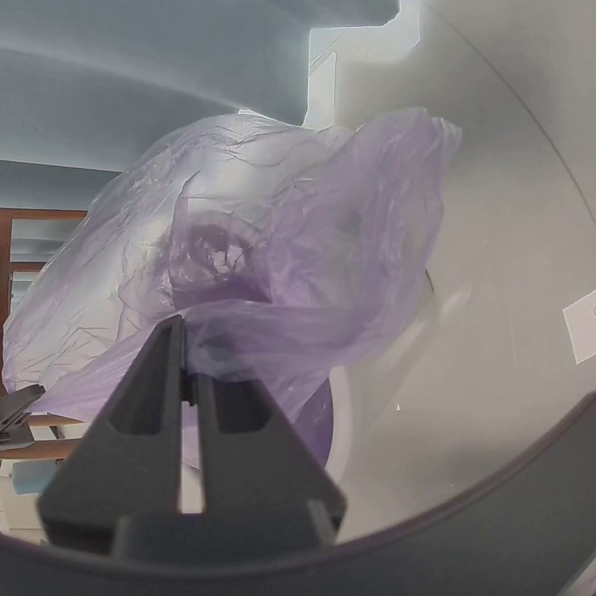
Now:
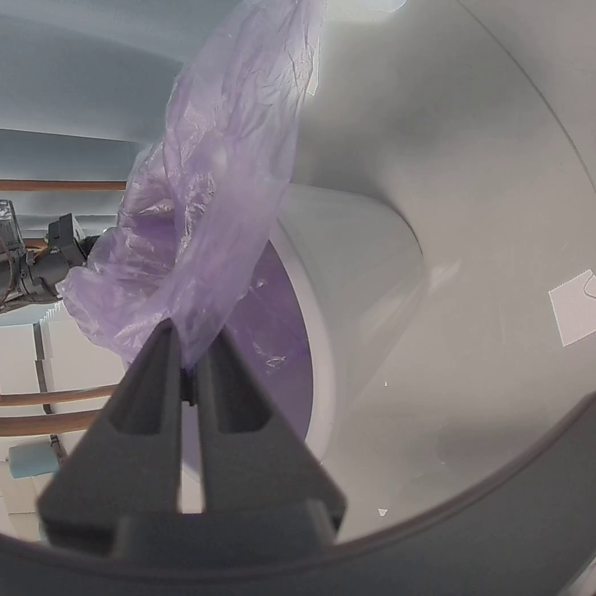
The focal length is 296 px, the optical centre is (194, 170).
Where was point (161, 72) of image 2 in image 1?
[187, 112]
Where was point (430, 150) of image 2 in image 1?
[442, 188]
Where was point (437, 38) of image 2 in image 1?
[449, 79]
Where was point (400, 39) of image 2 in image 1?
[414, 79]
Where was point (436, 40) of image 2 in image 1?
[449, 81]
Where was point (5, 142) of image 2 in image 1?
[30, 173]
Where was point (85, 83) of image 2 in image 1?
[110, 120]
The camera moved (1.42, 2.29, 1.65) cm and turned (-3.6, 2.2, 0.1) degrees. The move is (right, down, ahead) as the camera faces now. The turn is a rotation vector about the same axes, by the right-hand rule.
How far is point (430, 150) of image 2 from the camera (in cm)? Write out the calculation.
In image 1: (442, 188)
Lens distortion: too large to triangulate
Depth by eye ≈ 24.9 cm
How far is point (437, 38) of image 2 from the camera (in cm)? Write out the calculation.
In image 1: (449, 79)
Lens distortion: too large to triangulate
Depth by eye ≈ 23.7 cm
